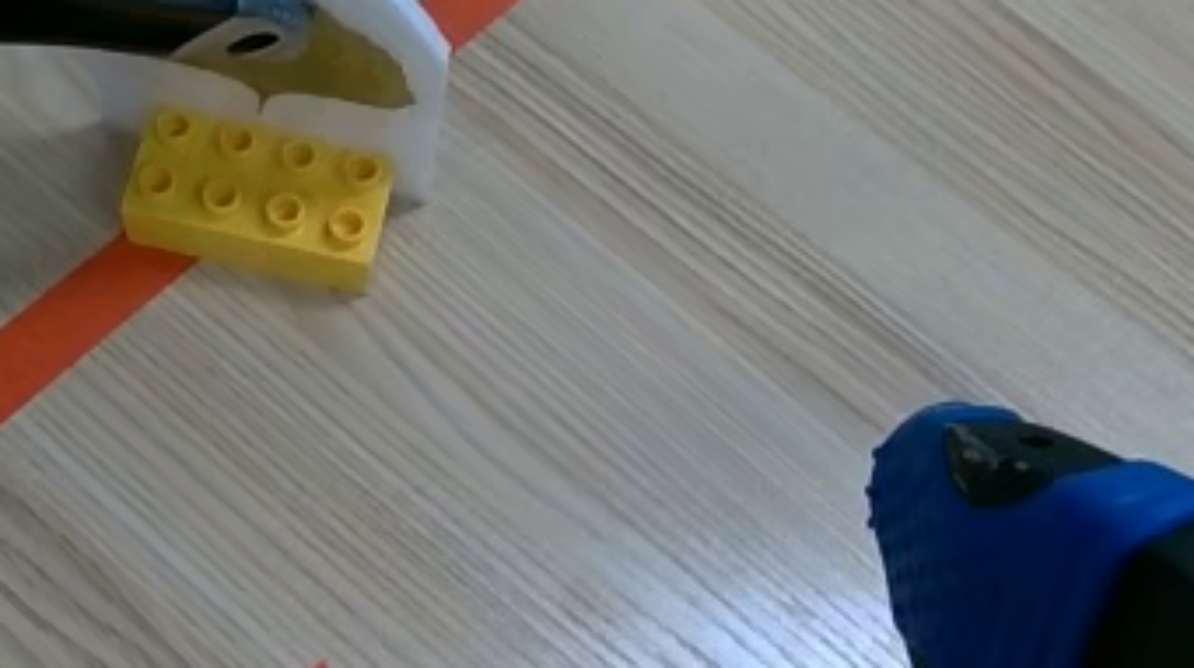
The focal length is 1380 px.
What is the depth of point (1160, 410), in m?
0.403
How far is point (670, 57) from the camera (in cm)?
42.5
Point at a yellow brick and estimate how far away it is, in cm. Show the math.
Pixel: (232, 194)
Opposite edges: (133, 168), (379, 225)
Apparent size = sqrt((379 - 133)**2 + (225 - 168)**2) = 253 px
Real size ~ 6.5 cm
Distance = focal length * real size / apparent size = 1380 * 6.5 / 253 = 35.5 cm
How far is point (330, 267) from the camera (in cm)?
35.7
